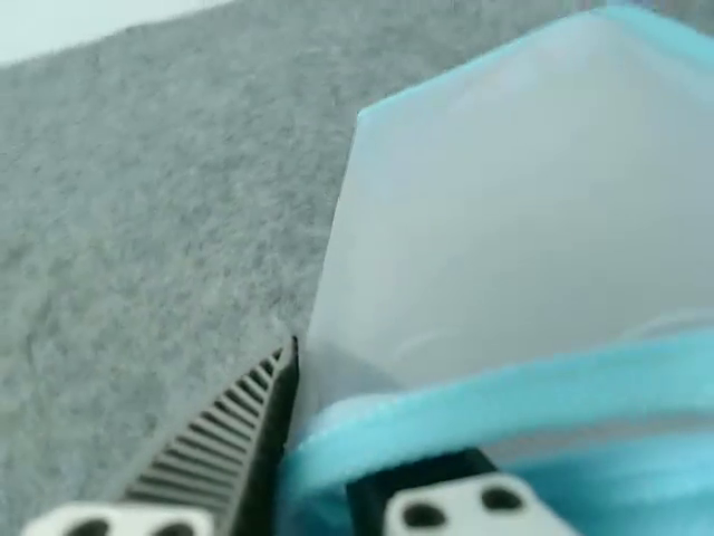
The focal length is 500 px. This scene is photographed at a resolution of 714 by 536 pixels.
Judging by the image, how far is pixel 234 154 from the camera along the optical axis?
29.0 centimetres

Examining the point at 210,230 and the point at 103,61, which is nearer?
the point at 210,230

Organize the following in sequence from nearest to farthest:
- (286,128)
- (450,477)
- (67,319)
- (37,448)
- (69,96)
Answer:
(450,477) < (37,448) < (67,319) < (286,128) < (69,96)

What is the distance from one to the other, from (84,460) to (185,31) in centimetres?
29.9

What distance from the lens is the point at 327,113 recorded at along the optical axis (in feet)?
0.96

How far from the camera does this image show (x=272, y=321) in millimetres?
225

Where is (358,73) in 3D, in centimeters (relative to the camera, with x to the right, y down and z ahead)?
(0.2, -12.0, 30.7)

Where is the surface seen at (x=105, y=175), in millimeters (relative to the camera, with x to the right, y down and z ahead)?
(-149, -56, 302)

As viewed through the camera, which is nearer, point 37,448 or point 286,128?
point 37,448

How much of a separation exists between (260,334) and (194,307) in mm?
39

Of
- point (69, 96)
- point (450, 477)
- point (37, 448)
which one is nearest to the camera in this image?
point (450, 477)

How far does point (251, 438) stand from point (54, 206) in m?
0.27

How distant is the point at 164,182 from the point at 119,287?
6.9cm

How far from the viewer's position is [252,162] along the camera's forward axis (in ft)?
0.93

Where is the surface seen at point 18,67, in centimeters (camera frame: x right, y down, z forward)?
(-26.1, -15.6, 38.9)

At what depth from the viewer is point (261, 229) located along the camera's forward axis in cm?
25.6

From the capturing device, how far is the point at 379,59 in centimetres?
31.1

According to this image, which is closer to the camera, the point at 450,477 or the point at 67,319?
the point at 450,477

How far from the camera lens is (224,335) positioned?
226mm

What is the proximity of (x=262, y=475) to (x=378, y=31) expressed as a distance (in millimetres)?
306

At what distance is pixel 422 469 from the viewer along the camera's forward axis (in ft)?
0.27

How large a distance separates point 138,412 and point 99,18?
32.3 centimetres

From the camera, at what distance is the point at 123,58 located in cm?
36.7
